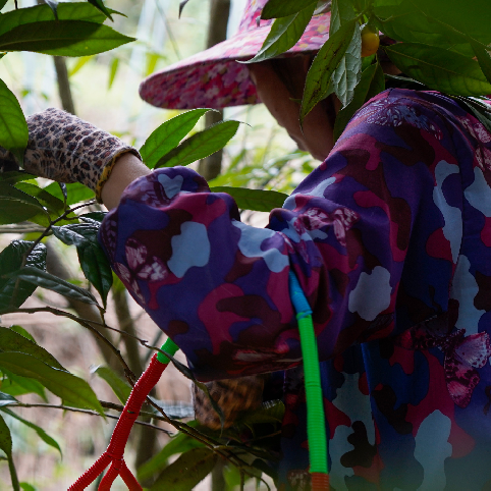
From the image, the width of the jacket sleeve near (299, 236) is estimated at 21.8 cm.
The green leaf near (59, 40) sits 95.1 cm from the camera.
